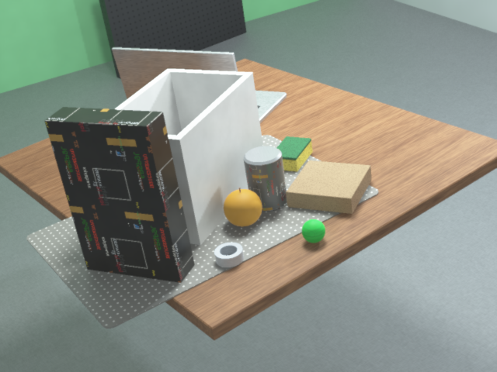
Q: distance camera the point at (172, 77)
[feet] Write numbers in words.
A: five feet
Q: What depth would a depth sensor at the camera report for the can at (266, 176)? [feet] Write numbers in words.
A: five feet
Q: From this vantage point, how far off is the sponge at (295, 152)? [feet] Write numbers in words.
A: five feet
Q: Report the depth value at the box at (329, 187). [feet] Write numbers in words.
A: five feet
Q: Depth estimate for the point at (315, 263), please. [feet] Write numbers in words.
A: four feet
Q: camera to the point at (491, 190) longer than camera to the point at (72, 208)? Write 1 for yes and 0 for no.
A: 1
Q: What distance separates the point at (206, 177) from the camera? [feet] Write numbers in words.
A: five feet
